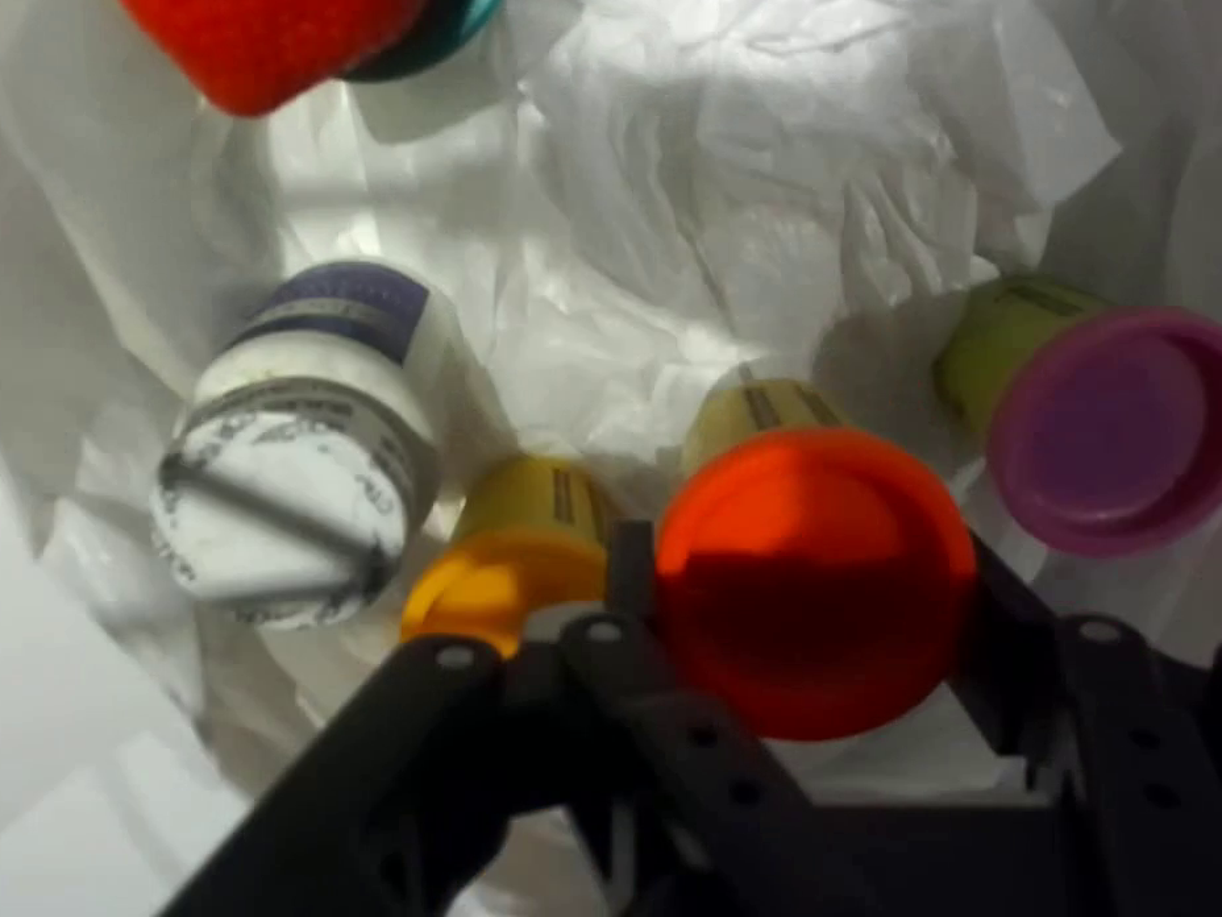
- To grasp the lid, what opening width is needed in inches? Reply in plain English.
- Looks like 1.9 inches.
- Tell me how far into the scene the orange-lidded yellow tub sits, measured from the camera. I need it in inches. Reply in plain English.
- Maybe 7.5 inches.
